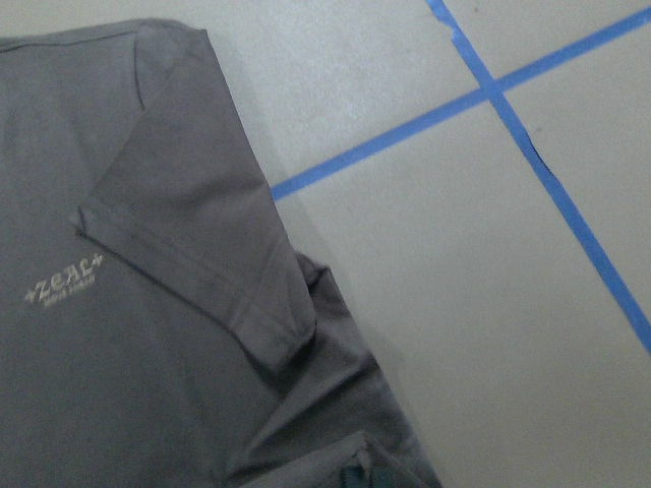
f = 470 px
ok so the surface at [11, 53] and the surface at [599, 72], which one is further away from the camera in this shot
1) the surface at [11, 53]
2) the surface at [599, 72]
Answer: 1
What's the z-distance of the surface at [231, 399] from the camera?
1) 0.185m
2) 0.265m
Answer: 2
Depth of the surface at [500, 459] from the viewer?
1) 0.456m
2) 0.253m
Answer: 2
